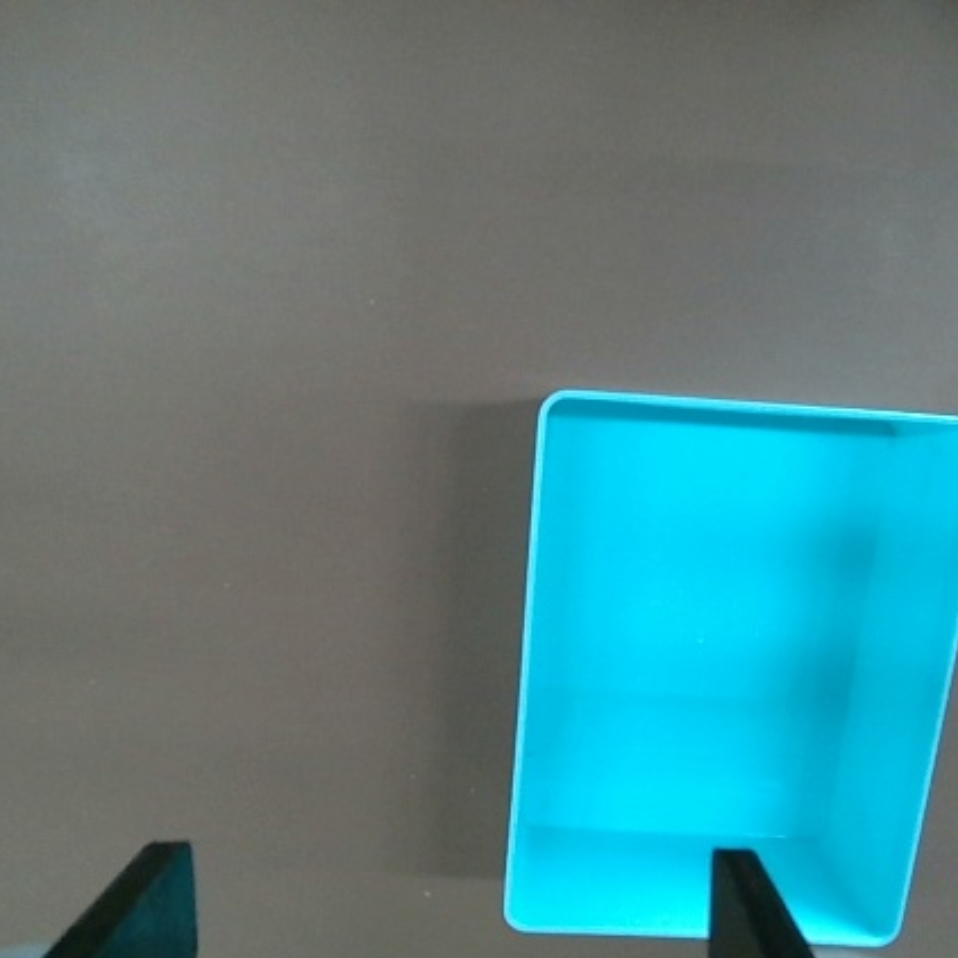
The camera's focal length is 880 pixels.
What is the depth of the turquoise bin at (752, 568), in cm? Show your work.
True size ≈ 25.6 cm
Opposite edges: (524, 657), (947, 688)
Apparent size = √((947 - 524)² + (688 - 657)²) = 424 px
Depth = focal length · true size / apparent size = 880 · 25.6 / 424 = 53.1 cm
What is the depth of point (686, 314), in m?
0.536
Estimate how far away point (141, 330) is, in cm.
53.5
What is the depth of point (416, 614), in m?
0.578
